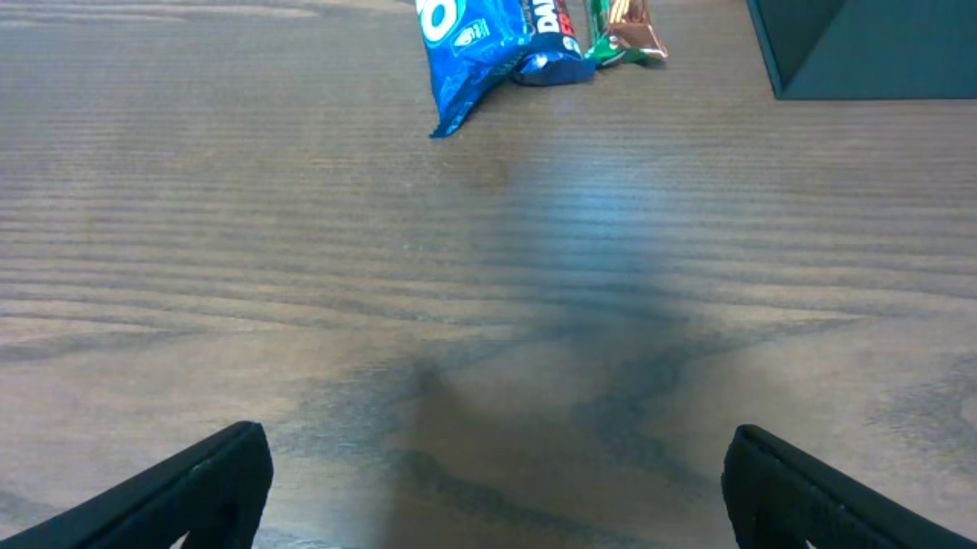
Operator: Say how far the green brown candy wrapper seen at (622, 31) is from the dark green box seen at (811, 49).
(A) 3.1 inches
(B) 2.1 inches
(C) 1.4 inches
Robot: A
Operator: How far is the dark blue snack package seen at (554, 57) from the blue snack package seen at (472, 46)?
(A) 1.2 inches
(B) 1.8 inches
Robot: B
